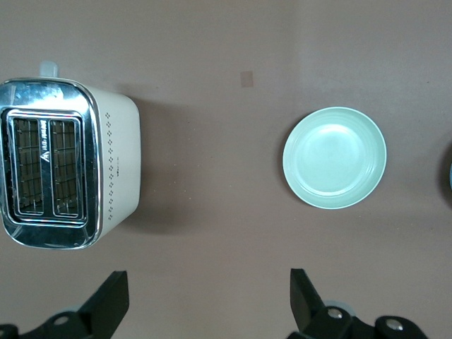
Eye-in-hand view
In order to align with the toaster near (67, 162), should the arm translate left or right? Left.
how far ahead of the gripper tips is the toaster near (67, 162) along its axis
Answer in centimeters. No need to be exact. 26 cm.
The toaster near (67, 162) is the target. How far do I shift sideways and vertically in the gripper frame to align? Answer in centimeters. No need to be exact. Left 24 cm; up 5 cm.
